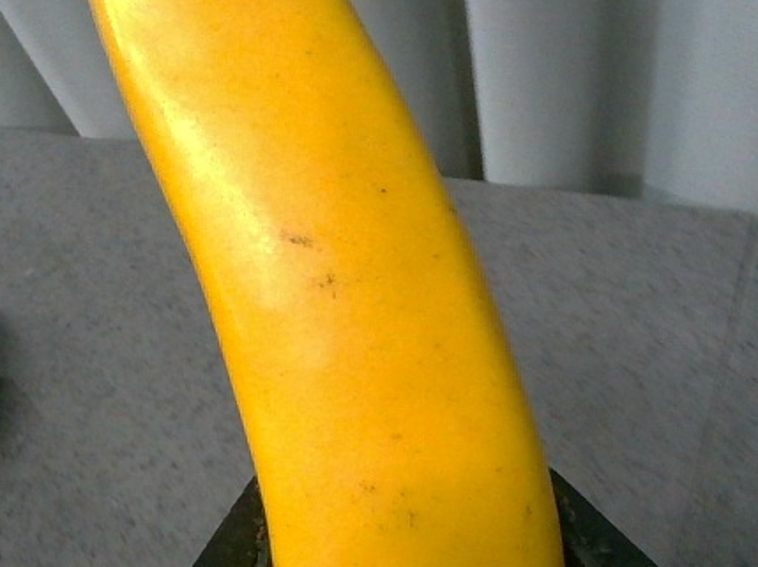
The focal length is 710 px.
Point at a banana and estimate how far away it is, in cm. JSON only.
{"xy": [403, 479], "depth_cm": 7.2}
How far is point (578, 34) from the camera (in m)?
0.33
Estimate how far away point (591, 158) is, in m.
0.38
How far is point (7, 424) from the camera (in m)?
0.39
